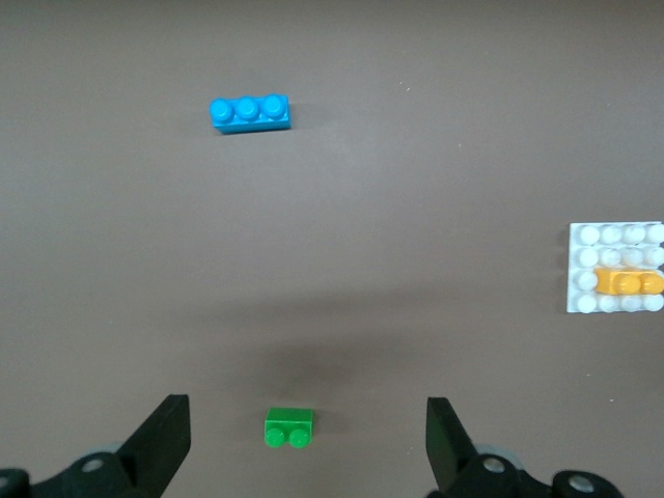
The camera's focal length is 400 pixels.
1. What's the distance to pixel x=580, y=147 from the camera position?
approximately 21.5 in
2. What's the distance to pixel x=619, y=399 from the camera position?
approximately 23.0 in
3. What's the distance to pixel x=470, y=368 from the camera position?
approximately 22.6 in
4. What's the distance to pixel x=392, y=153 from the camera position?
approximately 21.3 in
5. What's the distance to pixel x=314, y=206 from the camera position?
approximately 21.5 in
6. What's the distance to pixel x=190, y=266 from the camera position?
approximately 21.7 in
